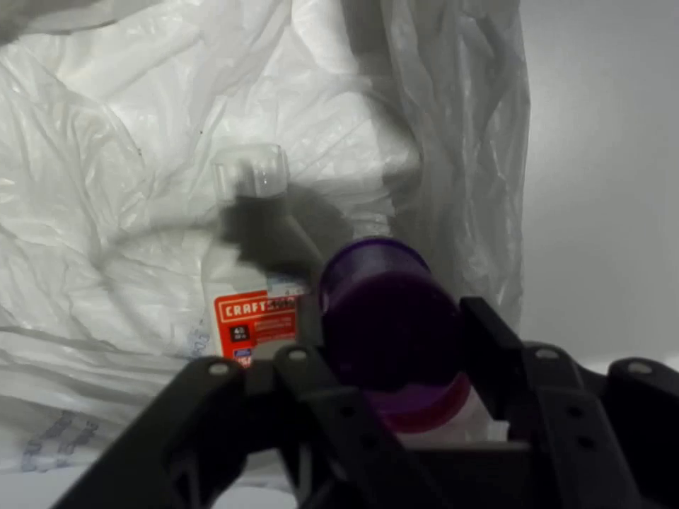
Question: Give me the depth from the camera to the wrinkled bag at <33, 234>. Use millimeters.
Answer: 233mm

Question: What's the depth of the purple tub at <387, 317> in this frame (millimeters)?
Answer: 150mm

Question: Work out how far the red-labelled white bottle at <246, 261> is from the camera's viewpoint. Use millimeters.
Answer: 244mm

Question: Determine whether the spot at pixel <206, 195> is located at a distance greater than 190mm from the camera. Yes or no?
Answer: yes

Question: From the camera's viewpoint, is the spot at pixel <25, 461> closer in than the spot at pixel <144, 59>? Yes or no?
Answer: no

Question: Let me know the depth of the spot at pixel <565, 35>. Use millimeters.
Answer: 242mm

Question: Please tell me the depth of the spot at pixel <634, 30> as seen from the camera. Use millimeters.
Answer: 244mm

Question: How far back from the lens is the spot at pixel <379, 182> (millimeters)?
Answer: 251mm

